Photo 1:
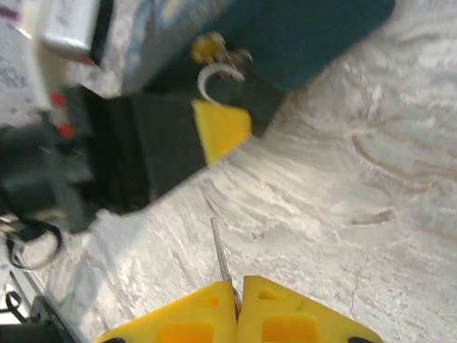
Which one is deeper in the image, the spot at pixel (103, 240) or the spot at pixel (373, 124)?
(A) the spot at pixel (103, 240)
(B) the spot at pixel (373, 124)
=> (A)
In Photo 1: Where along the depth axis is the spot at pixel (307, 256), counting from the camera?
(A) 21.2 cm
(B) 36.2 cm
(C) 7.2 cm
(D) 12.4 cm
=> (A)
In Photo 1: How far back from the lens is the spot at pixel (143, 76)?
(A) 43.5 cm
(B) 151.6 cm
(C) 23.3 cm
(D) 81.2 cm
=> (C)
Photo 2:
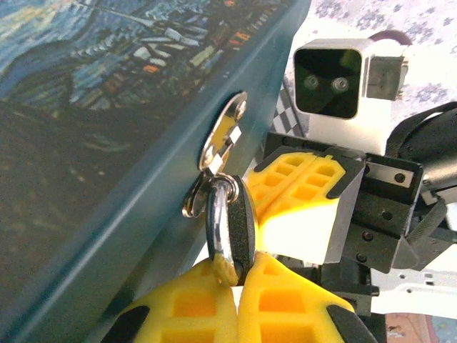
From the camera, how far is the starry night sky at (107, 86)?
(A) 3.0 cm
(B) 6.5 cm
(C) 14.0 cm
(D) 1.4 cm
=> (B)
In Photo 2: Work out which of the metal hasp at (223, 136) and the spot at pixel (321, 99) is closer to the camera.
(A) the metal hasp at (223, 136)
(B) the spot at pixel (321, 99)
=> (A)
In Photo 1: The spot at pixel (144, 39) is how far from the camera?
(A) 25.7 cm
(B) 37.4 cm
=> (A)
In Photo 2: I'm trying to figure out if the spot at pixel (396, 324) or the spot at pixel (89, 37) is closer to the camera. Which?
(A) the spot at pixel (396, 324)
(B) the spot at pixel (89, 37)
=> (B)
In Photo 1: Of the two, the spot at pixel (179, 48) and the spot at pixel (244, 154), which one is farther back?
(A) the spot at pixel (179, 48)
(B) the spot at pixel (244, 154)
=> (B)
